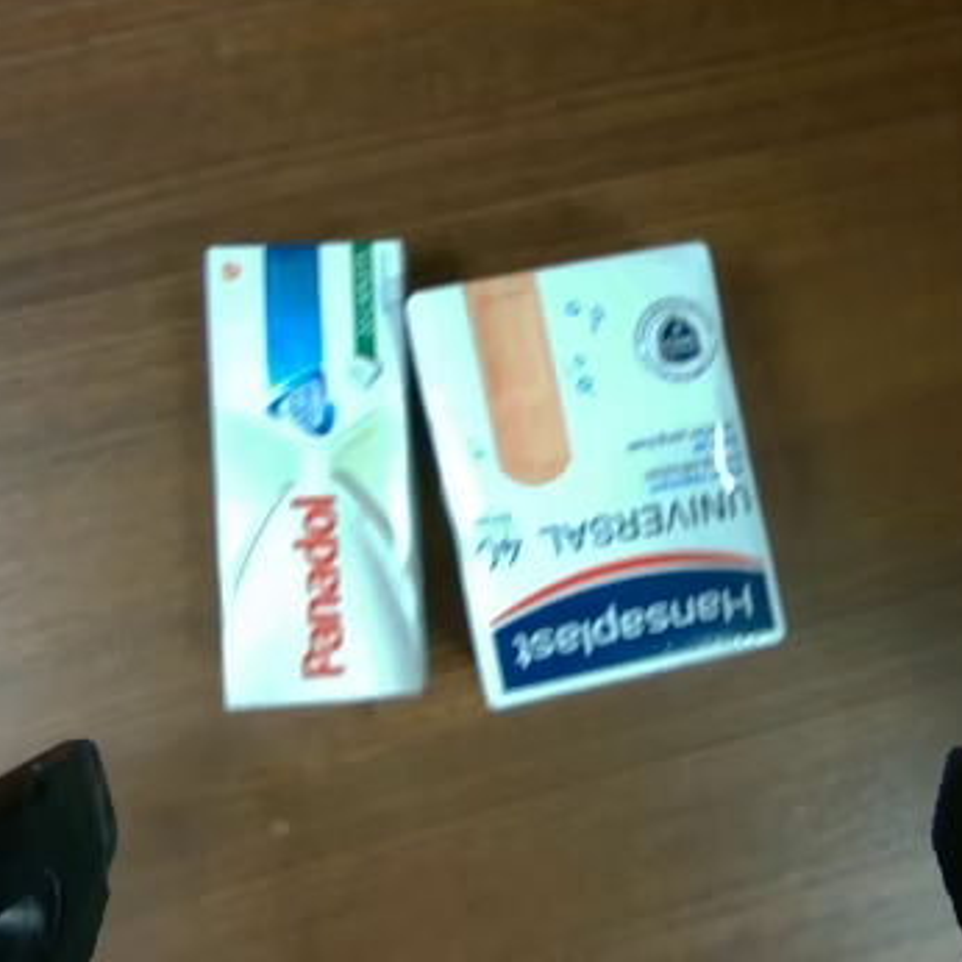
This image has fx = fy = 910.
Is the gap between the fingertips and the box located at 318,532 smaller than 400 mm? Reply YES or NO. YES
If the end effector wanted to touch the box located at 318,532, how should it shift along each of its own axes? left 60 mm, down 43 mm and forward 131 mm
